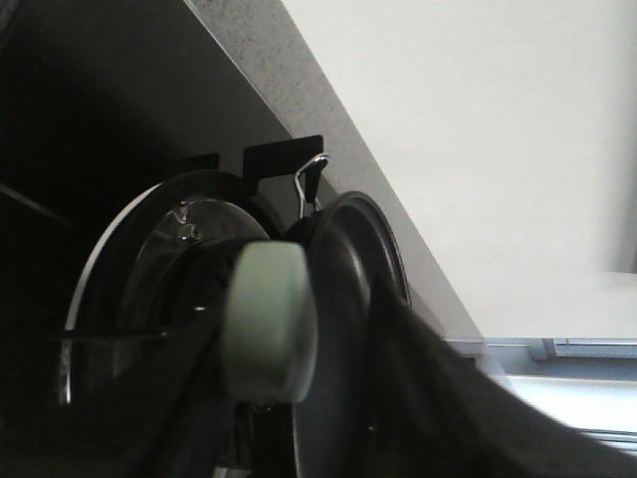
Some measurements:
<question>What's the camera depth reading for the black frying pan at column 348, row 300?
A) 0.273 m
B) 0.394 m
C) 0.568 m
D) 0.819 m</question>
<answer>A) 0.273 m</answer>
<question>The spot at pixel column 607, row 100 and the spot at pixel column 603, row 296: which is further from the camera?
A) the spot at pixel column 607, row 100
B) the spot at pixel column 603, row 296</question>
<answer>B) the spot at pixel column 603, row 296</answer>
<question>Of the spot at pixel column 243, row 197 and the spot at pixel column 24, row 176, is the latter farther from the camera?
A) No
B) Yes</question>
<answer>A) No</answer>
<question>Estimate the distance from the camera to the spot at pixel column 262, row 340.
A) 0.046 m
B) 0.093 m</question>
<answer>B) 0.093 m</answer>
